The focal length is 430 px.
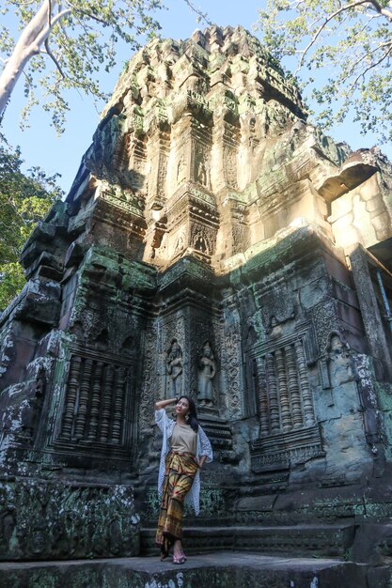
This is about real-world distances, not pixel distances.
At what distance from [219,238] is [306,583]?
5.89m

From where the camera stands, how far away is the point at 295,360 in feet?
17.7

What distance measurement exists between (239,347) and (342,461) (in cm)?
228

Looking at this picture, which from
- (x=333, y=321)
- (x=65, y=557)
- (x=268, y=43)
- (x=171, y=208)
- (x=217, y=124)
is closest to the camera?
(x=65, y=557)

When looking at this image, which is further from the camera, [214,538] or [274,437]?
[274,437]

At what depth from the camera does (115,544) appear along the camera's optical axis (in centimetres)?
362

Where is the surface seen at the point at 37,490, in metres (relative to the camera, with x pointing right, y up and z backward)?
(-1.28, -1.58, -3.44)

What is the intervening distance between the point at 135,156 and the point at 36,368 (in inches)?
231

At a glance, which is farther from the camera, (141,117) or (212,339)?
(141,117)

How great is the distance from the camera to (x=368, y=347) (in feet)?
17.0

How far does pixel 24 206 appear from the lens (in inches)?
591

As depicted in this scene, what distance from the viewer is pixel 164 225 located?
26.3 feet

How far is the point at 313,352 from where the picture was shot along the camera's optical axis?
16.9ft

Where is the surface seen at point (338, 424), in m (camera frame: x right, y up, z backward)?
(1.53, -1.40, -4.59)

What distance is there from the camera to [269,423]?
5410 millimetres

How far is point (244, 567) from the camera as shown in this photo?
2754mm

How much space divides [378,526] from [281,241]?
373cm

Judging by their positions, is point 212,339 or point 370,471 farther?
point 212,339

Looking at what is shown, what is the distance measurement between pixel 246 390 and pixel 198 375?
70 cm

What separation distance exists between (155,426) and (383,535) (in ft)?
10.7

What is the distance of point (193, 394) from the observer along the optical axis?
229 inches

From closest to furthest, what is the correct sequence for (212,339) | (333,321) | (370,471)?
1. (370,471)
2. (333,321)
3. (212,339)

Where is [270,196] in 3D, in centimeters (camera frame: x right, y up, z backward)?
(129, 169, -742)
